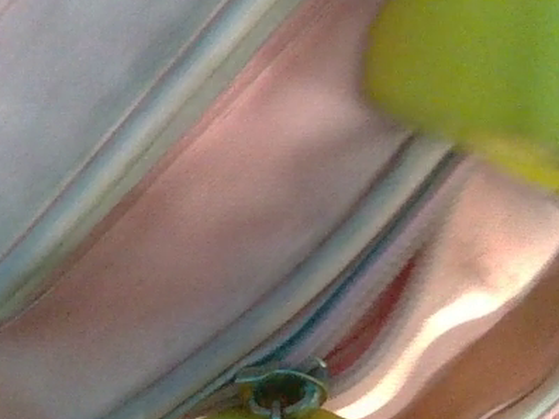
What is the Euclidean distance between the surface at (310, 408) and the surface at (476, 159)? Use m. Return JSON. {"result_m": 0.049}
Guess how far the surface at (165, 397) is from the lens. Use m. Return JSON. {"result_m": 0.094}
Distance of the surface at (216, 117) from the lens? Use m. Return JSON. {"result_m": 0.090}
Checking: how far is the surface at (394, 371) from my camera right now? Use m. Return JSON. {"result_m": 0.100}
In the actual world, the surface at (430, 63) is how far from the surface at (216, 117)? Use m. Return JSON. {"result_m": 0.035}
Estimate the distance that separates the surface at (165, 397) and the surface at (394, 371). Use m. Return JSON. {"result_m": 0.042}
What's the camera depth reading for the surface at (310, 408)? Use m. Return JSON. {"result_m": 0.083}
